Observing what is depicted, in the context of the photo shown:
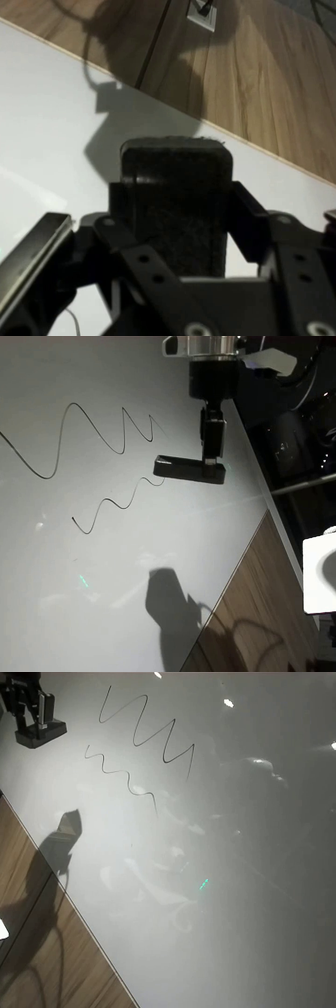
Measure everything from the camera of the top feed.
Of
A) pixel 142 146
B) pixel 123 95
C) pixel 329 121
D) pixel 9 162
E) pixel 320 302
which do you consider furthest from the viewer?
pixel 329 121

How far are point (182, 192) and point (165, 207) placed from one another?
10mm

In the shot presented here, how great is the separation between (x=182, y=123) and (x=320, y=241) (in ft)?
1.693

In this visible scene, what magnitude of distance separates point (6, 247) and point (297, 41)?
1.096 metres

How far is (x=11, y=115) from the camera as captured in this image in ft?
1.508

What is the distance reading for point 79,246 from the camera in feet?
0.371

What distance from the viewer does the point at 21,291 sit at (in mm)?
83

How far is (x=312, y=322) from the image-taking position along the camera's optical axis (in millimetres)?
78

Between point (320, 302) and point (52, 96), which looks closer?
point (320, 302)

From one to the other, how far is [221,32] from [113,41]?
14.70 inches

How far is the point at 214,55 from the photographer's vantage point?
2.756ft

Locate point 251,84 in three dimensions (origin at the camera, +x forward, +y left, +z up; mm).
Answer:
(838, -192, 195)

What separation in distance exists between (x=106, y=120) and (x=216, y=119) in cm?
23.8

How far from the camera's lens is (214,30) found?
0.926m

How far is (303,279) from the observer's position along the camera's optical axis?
0.312 ft

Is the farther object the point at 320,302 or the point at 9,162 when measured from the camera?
the point at 9,162

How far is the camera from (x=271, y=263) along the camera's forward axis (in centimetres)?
11.0

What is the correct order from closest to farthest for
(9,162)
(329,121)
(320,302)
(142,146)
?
(320,302) → (142,146) → (9,162) → (329,121)

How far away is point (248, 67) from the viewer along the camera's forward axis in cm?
88.7

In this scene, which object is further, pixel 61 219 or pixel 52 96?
pixel 52 96

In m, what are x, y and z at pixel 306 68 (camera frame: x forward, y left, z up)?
(1.049, -0.389, 0.285)

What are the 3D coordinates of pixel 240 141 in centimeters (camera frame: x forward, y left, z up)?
(68.1, -13.5, 5.0)

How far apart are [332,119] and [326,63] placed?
1.064 feet
